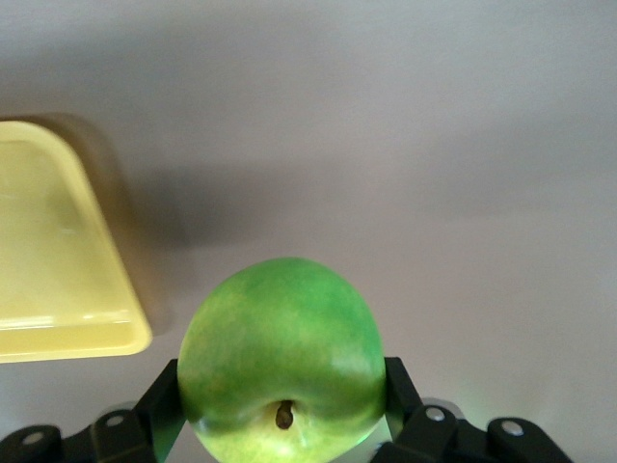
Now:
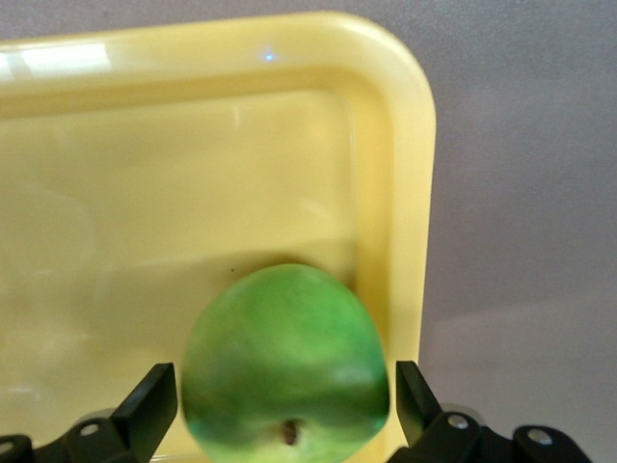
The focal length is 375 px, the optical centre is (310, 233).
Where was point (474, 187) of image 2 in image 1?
[143, 182]
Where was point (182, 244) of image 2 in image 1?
[7, 206]
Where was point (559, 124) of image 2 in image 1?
[171, 154]
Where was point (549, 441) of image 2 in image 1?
on the gripper
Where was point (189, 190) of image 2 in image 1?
[2, 181]
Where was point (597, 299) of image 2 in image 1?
[238, 241]
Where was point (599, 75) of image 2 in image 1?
[179, 133]
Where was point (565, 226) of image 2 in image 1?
[199, 202]
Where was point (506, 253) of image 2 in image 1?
[175, 215]
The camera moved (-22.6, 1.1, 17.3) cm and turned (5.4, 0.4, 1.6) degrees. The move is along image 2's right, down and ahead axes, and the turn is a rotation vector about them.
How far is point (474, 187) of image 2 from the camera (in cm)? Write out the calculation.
In image 1: (143, 182)
Lens distortion: small
With the camera's turn undone = (143, 182) rotated by (-5.4, -0.4, -1.6) degrees = (140, 222)
Disparity in x = 140 - 474 = -334 px
Pixels from centre = 140 - 310 = -170 px
Depth = (focal length × move right - pixels from centre × move ahead) / disparity = (375 × (-22.6) - (-170) × 17.3) / (-334) = (-8475 - (-2941)) / (-334) = -5534 / (-334) = 16.6 cm
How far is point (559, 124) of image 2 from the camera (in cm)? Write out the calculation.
In image 1: (171, 154)
Lens distortion: small
With the camera's turn undone = (171, 154) rotated by (-5.4, -0.4, -1.6) degrees = (168, 194)
Disparity in x = 168 - 559 = -391 px
Pixels from centre = 168 - 310 = -142 px
Depth = (focal length × move right - pixels from centre × move ahead) / disparity = (375 × (-22.6) - (-142) × 17.3) / (-391) = (-8475 - (-2456.6)) / (-391) = -6018.4 / (-391) = 15.4 cm
